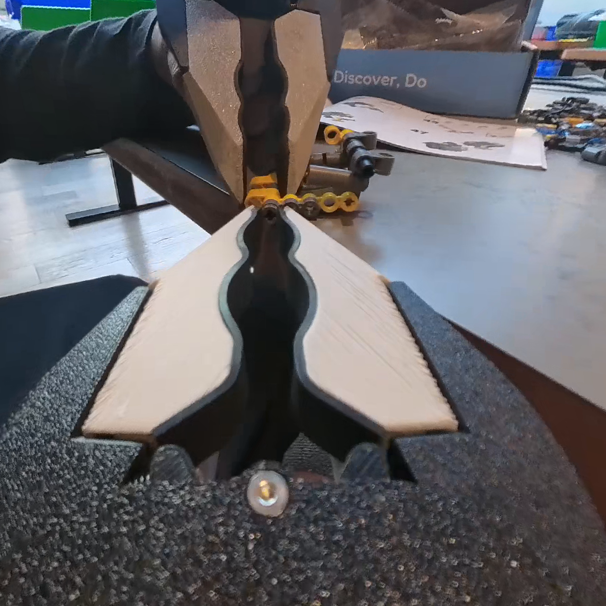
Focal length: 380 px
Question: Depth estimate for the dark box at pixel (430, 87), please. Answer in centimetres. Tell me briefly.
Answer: The dark box at pixel (430, 87) sits 35.0 centimetres from the camera.

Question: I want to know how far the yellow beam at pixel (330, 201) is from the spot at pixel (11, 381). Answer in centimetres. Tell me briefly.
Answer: From the yellow beam at pixel (330, 201) to the spot at pixel (11, 381) it is 16.8 centimetres.

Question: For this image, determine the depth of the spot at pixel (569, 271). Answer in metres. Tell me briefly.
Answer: The range from the camera to the spot at pixel (569, 271) is 0.131 metres.

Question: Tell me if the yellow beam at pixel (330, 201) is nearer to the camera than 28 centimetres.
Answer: Yes

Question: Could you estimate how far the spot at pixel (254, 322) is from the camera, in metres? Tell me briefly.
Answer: In this image, the depth of the spot at pixel (254, 322) is roughly 0.134 metres.

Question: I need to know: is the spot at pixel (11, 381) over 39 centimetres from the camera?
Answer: No

